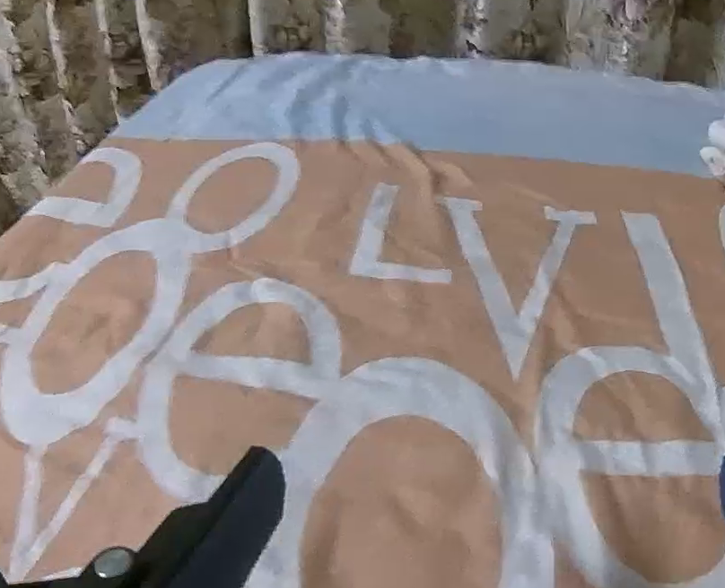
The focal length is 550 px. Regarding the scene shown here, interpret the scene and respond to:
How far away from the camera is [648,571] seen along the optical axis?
17.8cm

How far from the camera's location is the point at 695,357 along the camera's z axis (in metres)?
0.26

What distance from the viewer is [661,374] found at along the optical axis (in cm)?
25.3

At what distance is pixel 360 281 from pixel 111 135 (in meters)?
0.37

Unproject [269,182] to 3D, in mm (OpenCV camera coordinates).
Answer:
(-76, -87, 430)

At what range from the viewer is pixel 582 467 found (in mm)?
221

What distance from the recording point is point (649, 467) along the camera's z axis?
0.21m

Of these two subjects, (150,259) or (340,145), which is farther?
(340,145)

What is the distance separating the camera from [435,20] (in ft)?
2.71

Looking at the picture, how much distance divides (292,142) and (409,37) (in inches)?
18.82

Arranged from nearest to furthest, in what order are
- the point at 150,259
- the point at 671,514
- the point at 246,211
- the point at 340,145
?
the point at 671,514
the point at 150,259
the point at 246,211
the point at 340,145

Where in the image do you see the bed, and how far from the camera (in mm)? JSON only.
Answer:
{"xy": [409, 507], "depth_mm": 220}

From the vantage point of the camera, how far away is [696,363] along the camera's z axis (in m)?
0.25

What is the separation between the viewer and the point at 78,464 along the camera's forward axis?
24.7 centimetres

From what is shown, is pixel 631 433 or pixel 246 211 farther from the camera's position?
pixel 246 211

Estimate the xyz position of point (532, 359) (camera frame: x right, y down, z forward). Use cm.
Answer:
(8.7, 3.4, 27.2)

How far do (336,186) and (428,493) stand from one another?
10.19 inches

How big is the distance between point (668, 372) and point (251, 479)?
23.4 cm
